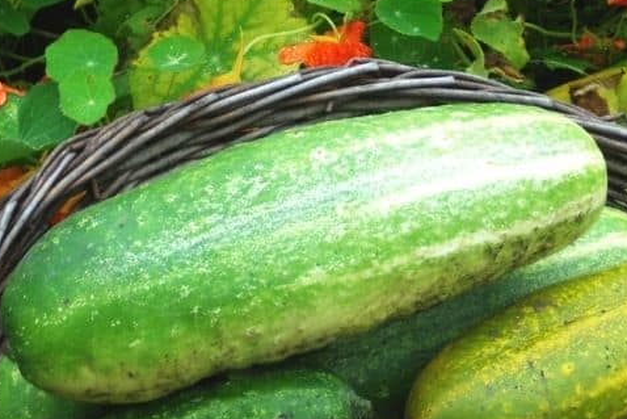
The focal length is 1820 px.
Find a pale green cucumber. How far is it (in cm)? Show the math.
Position in the image: (294, 246)
Endpoints: (5, 330), (598, 151)
Apparent span = sqrt((598 - 5)^2 + (330 - 151)^2) = 619 px
True span ≈ 28.1 cm
Distance = focal length * true span / apparent span = 1820 * 28.1 / 619 = 82.6 cm
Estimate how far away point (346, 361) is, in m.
0.87
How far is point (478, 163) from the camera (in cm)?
84.4
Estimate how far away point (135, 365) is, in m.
0.81
